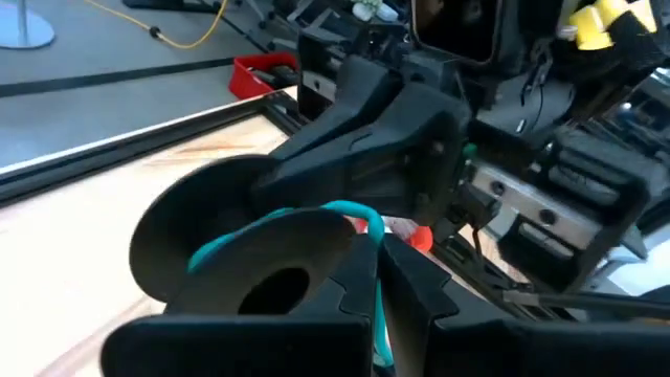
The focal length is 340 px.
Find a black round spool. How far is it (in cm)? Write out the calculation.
Pixel: (201, 209)
Edge pixels: (133, 276), (263, 155)
Size in pixels = sqrt((263 - 133)^2 + (276 - 155)^2) = 178 px
True size: about 5.5 cm
Depth = focal length * true size / size in pixels = 340 * 5.5 / 178 = 10.5 cm
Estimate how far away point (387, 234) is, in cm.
10.3
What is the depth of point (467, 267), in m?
0.557
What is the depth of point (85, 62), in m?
1.652
